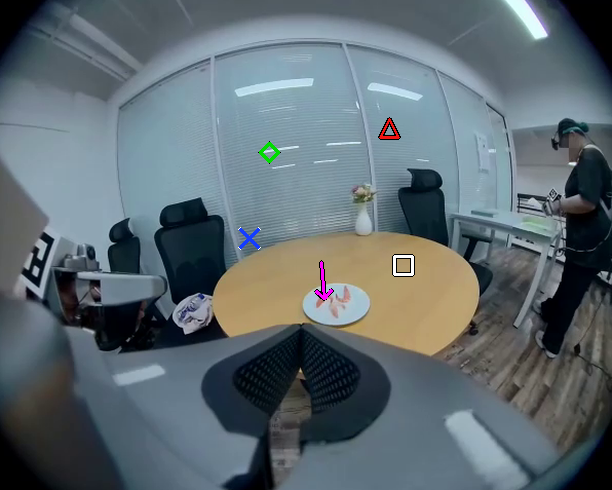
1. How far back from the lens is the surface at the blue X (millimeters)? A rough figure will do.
~1117 millimetres
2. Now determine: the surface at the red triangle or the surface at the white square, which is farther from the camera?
the surface at the red triangle
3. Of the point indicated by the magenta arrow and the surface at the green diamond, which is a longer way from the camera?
the surface at the green diamond
